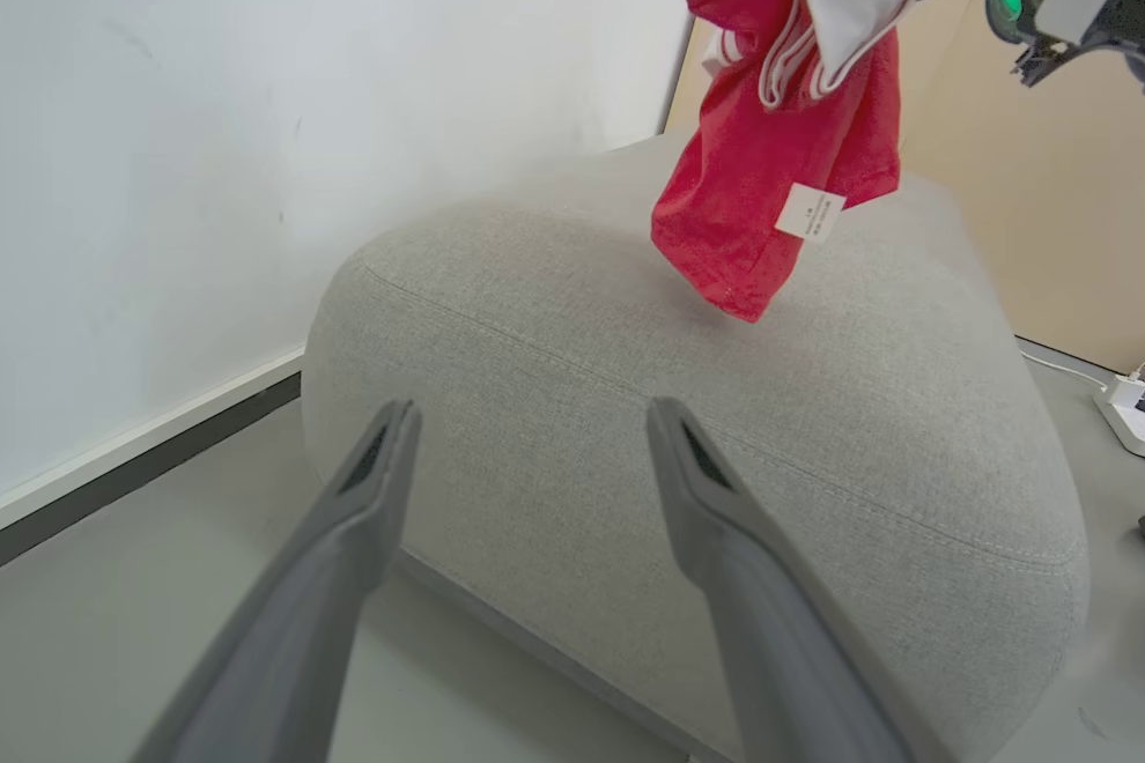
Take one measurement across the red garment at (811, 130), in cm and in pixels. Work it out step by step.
Physical size ≈ 10.1 cm
Edge pixels: (700, 120), (897, 139)
Size in the image = √((897 - 700)² + (139 - 120)²) = 198 px
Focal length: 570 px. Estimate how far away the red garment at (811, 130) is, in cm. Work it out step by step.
Distance from the camera = focal length × physical size / size in the image = 570 × 10.1 / 198 = 29.1 cm
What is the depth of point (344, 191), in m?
0.70
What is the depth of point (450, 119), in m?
0.82
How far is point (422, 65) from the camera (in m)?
0.73
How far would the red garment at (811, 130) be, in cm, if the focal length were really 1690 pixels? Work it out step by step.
Distance from the camera = focal length × physical size / size in the image = 1690 × 10.1 / 198 = 86.2 cm
